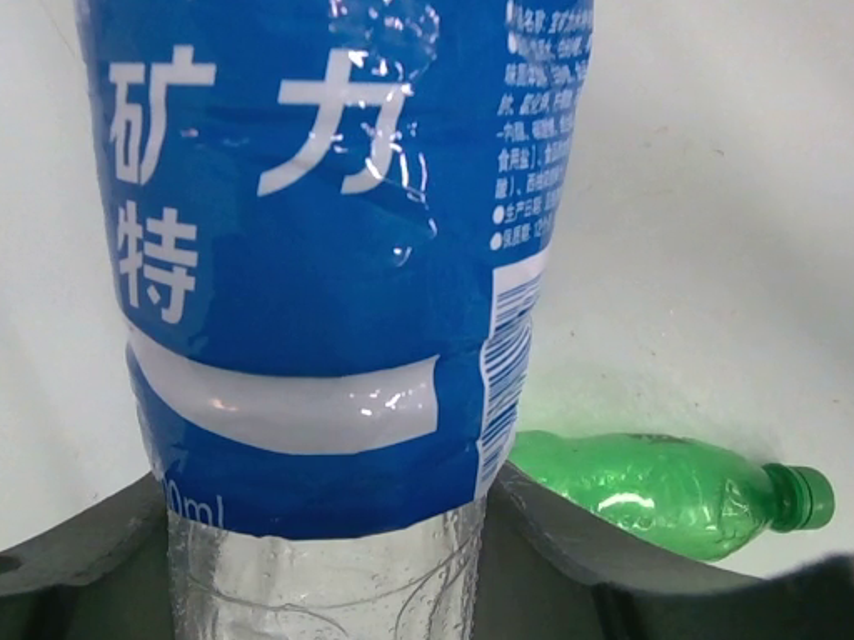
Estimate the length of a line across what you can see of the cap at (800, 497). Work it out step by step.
Actual span ≈ 2.8 cm
Endpoints: (797, 467), (804, 528)
Apparent span = √((804 - 797)² + (528 - 467)²) = 61 px
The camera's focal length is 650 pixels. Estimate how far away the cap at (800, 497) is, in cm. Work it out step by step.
Depth = focal length × actual span / apparent span = 650 × 2.8 / 61 = 29.8 cm
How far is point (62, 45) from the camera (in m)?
0.418
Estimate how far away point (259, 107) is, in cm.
6.5
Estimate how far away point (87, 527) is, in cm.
9.2
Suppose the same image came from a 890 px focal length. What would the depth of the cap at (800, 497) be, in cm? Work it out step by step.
Depth = focal length × actual span / apparent span = 890 × 2.8 / 61 = 40.9 cm
